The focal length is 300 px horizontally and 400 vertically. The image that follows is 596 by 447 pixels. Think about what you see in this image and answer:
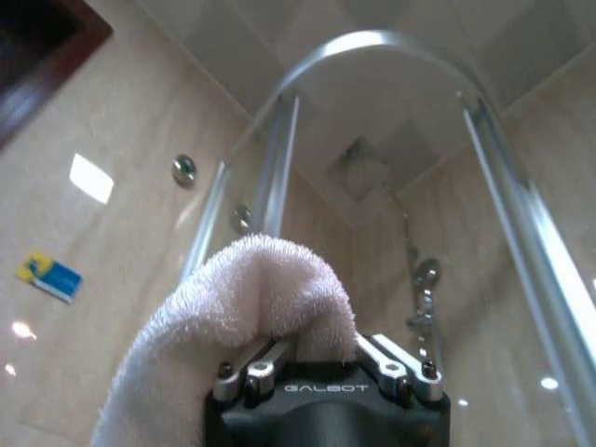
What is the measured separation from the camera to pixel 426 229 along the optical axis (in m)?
1.388

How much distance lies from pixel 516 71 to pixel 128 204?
4.952 ft

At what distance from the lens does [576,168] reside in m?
0.996

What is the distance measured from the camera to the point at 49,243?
769 millimetres

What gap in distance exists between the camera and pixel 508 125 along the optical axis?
4.183ft

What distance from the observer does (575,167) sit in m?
1.001

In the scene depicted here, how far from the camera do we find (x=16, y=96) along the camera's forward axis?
33.07 inches

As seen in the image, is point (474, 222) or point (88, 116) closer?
point (88, 116)

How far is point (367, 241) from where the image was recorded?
5.424ft

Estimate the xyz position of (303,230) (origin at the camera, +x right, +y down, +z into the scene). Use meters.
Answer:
(0.012, 0.009, 1.490)

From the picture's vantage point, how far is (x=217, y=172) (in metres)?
1.231

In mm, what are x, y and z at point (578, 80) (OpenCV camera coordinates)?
(1033, -409, 1121)

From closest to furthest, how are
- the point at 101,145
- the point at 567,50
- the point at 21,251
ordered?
the point at 21,251, the point at 101,145, the point at 567,50

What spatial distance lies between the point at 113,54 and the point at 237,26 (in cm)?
47.8

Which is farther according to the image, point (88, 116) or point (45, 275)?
point (88, 116)

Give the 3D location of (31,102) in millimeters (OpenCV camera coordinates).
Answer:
(-763, -265, 855)

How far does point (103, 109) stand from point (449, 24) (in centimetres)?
127.4

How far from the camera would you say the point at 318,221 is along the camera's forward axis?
160.1 cm

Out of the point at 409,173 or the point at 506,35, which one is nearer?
the point at 506,35

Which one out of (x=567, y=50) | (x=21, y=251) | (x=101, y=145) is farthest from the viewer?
(x=567, y=50)

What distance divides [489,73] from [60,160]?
1.553 metres

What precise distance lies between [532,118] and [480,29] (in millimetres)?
342

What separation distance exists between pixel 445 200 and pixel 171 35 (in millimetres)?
1340
